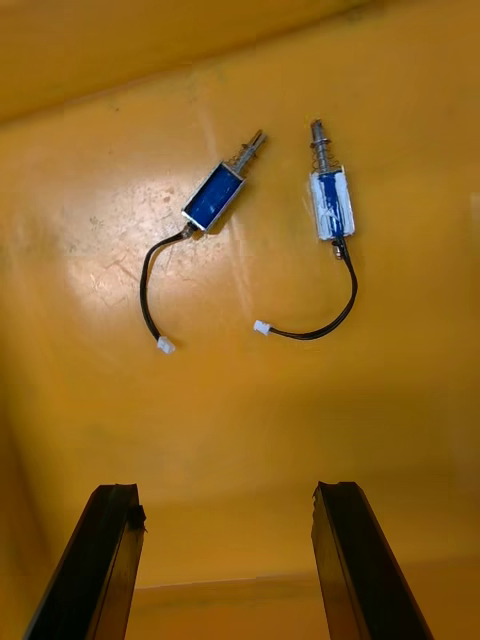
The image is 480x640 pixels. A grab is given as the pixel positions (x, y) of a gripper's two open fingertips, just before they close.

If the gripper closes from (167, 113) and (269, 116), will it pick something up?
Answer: No

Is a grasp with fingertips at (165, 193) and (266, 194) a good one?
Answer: Yes

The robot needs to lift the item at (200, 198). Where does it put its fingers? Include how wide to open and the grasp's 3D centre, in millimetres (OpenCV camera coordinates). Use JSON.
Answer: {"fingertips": [[198, 155], [261, 205]], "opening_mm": 38, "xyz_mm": [0, -61, 183]}

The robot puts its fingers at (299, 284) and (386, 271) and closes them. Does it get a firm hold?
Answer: No

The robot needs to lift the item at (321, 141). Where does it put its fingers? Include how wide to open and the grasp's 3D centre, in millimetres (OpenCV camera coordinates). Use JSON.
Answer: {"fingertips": [[290, 224], [373, 207]], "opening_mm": 37, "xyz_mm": [46, -43, 180]}

